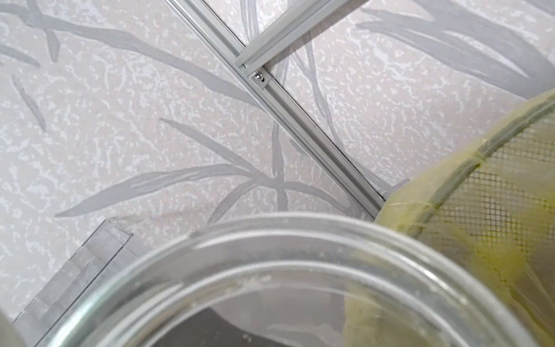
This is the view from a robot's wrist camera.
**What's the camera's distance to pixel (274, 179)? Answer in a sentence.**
From where the picture was taken, pixel (274, 179) is about 72.4 centimeters away.

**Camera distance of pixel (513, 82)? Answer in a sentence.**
The distance between the lens and pixel (513, 82) is 44.8 centimeters.

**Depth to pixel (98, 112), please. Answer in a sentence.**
From the viewpoint of this photo, pixel (98, 112) is 61.6 centimeters away.

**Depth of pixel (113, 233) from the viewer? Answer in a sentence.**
From the lens, pixel (113, 233) is about 60.8 centimeters away.

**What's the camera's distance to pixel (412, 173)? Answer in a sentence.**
Pixel (412, 173) appears at a camera distance of 66.6 centimeters.

